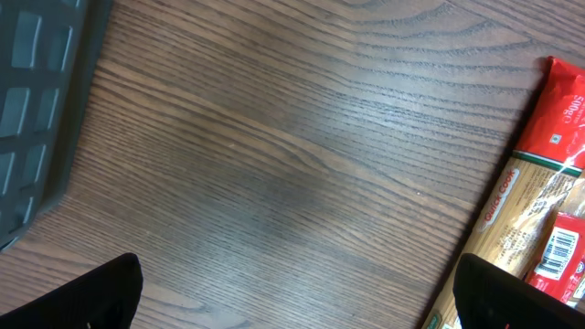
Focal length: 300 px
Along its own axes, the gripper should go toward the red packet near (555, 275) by 16.8 centimeters to the right and 7.4 centimeters down.
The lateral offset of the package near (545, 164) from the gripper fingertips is 16.8 centimeters to the right.
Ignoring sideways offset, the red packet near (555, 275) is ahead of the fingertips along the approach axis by 6.8 centimeters.
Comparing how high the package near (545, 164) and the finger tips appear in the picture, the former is higher.
